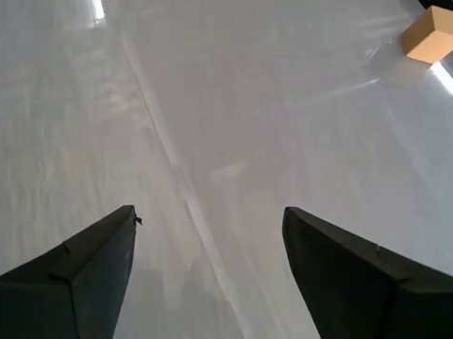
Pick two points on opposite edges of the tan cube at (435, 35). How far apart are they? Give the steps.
Actual size ≈ 4.0 cm
Edges: (420, 17), (449, 53)
Size in pixels = √((449 − 420)² + (53 − 17)²) = 46 px
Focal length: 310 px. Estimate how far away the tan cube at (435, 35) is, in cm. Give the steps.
Distance from the camera = focal length × actual size / size in pixels = 310 × 4.0 / 46 = 27.0 cm
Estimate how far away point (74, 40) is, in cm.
23.0
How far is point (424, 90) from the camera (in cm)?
26.2
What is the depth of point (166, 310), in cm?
17.3
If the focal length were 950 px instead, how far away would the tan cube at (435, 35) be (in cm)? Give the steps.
Distance from the camera = focal length × actual size / size in pixels = 950 × 4.0 / 46 = 82.6 cm
